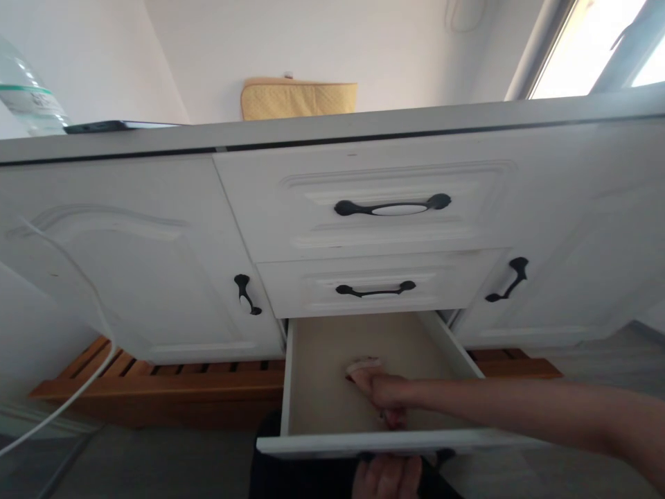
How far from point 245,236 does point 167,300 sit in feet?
0.89

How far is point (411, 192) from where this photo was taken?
26.5 cm

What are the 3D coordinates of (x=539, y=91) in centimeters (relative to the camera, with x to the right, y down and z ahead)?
(135.8, -139.3, 155.9)

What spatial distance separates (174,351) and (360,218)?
66.5 centimetres

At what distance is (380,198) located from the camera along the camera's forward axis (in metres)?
0.26

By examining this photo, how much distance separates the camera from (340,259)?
0.34m

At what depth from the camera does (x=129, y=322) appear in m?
0.43

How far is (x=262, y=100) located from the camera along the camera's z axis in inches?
63.54

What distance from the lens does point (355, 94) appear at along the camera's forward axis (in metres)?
1.76

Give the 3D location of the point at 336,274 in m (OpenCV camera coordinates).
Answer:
(0.004, 0.056, 0.368)

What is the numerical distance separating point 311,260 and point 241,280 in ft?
0.43

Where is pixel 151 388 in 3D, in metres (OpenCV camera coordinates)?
(-0.513, 0.523, 0.564)

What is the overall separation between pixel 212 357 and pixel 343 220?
0.64 meters

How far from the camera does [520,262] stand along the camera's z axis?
39.7 cm

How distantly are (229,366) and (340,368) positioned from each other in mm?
368

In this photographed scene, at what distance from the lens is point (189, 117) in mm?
1746

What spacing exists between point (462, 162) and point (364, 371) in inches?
20.62

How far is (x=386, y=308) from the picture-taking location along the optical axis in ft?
1.58
